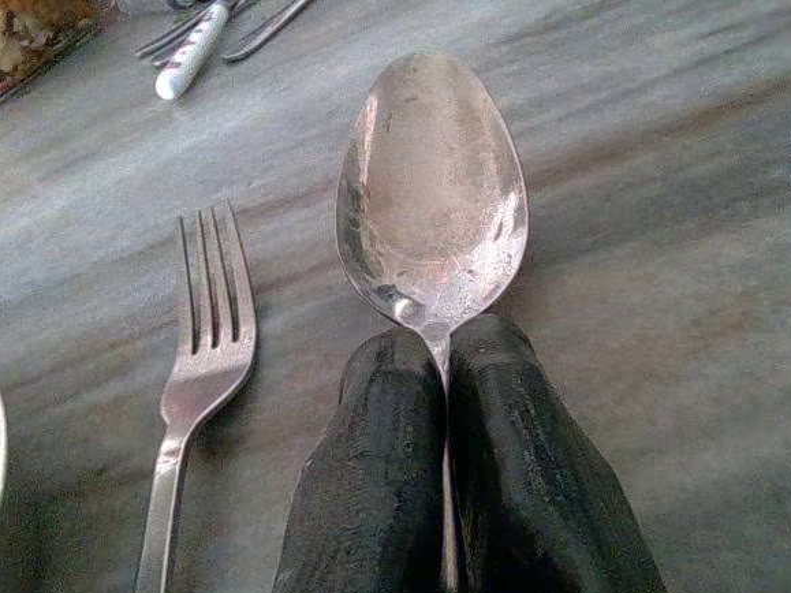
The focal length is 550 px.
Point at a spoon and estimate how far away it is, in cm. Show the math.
Location: (433, 211)
Endpoints: (371, 303), (491, 99)
Size in the image = √((491 - 371)² + (303 - 99)²) = 237 px
Physical size ≈ 5.1 cm
Distance = focal length × physical size / size in the image = 550 × 5.1 / 237 = 11.8 cm
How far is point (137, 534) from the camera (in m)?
0.106
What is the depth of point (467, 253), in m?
0.116
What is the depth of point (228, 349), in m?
0.127
